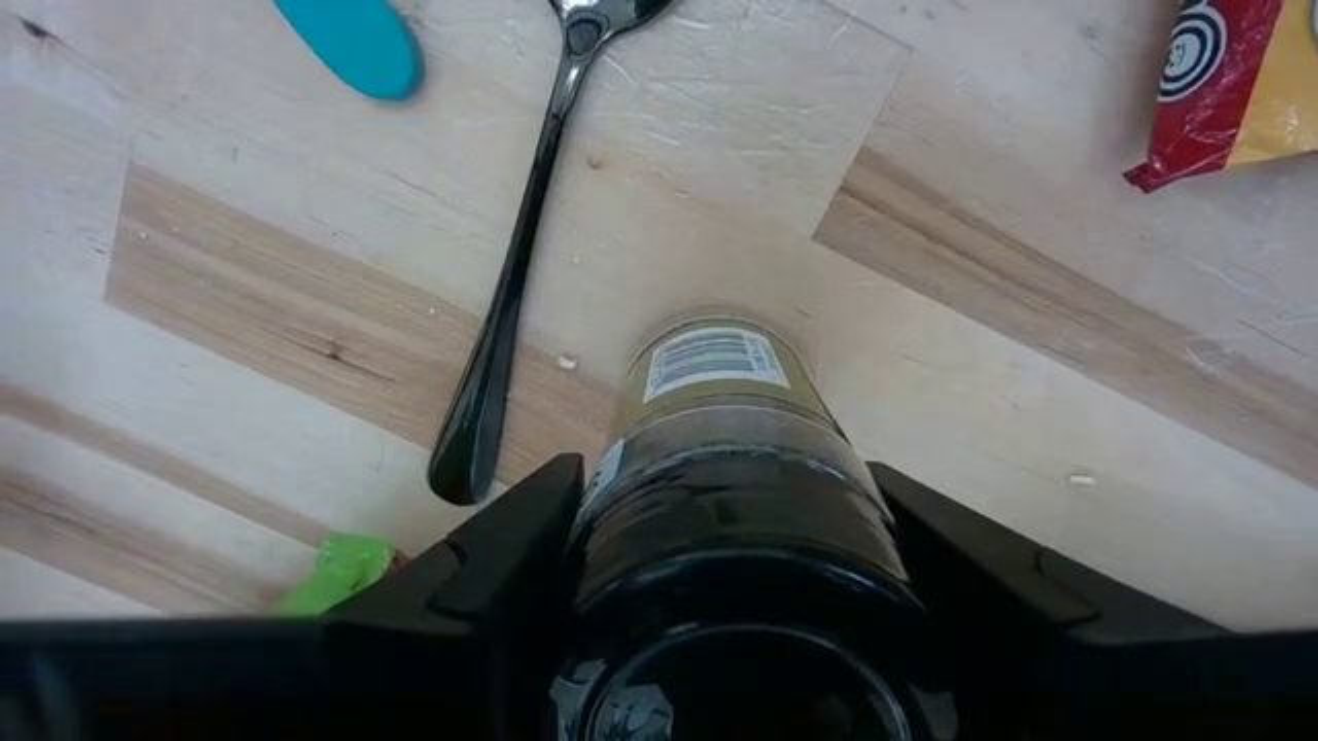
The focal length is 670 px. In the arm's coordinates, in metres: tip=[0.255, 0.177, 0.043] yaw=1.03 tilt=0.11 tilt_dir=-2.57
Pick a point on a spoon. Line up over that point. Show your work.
Spoon: pixel (464, 480)
Spot straight below the gripper: (724, 488)
Gap right in the image ~ -0.066 m
Gap up in the image ~ -0.029 m
Image right, in the arm's axes = (cos(yaw), sin(yaw)) = (cos(1.03), sin(1.03)) = (0.515, 0.857)
Image up, in the arm's axes = (-sin(yaw), cos(yaw)) = (-0.857, 0.515)
Move = gap right * image right + gap up * image up = -0.066 * (0.515, 0.857) + (-0.029) * (-0.857, 0.515) = (-0.009, -0.071) m
Target = tip + move = (0.255, 0.177) + (-0.009, -0.071) = (0.246, 0.106) m
Length of the move = sqrt((-0.009)**2 + (-0.071)**2) = 0.072 m
Lined up already (within 0.02 m)? 0.072 >= 0.02, so no
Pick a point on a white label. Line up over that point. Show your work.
White label: pixel (721, 353)
Spot straight below the gripper: (724, 488)
Gap right in the image ~ -0.001 m
Gap up in the image ~ 0.018 m
Image right, in the arm's axes = (cos(yaw), sin(yaw)) = (cos(1.03), sin(1.03)) = (0.515, 0.857)
Image up, in the arm's axes = (-sin(yaw), cos(yaw)) = (-0.857, 0.515)
Move = gap right * image right + gap up * image up = -0.001 * (0.515, 0.857) + 0.018 * (-0.857, 0.515) = (-0.016, 0.008) m
Target = tip + move = (0.255, 0.177) + (-0.016, 0.008) = (0.239, 0.185) m
Length of the move = sqrt((-0.016)**2 + 0.008**2) = 0.018 m
Lined up already (within 0.02 m)? 0.018 < 0.02, so yes
